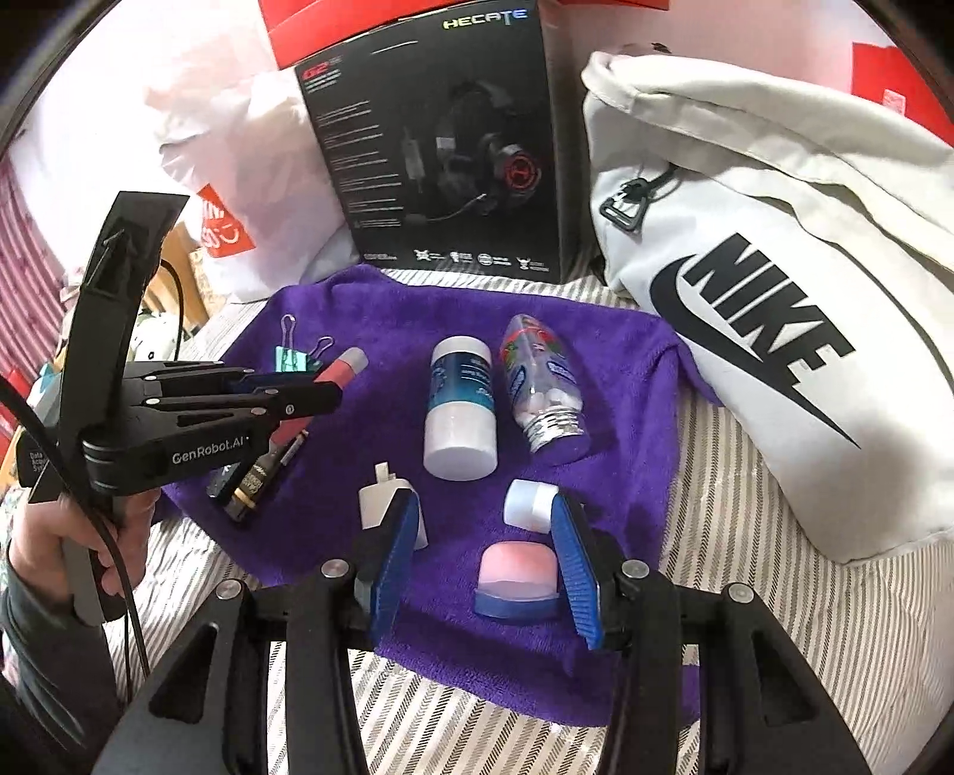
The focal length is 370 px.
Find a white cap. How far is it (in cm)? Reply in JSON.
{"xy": [528, 504], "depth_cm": 15.5}
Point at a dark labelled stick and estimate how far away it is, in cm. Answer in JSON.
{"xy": [257, 477], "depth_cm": 19.8}
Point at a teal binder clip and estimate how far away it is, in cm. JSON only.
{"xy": [293, 357], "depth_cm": 24.7}
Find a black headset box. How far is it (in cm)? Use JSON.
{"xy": [441, 149], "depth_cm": 22.0}
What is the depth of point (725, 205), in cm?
13.9
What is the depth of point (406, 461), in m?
0.20
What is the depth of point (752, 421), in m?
0.15
